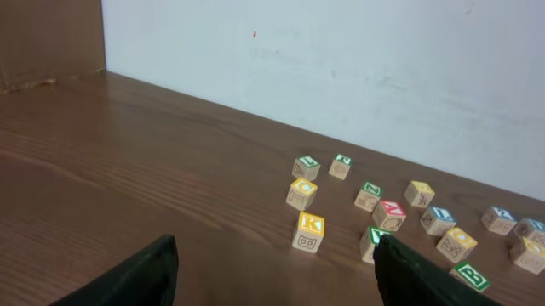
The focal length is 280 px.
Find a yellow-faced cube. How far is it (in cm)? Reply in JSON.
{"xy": [456, 245], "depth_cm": 35.1}
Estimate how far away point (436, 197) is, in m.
0.493
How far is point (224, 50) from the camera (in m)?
0.586
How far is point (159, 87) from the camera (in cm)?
64.8
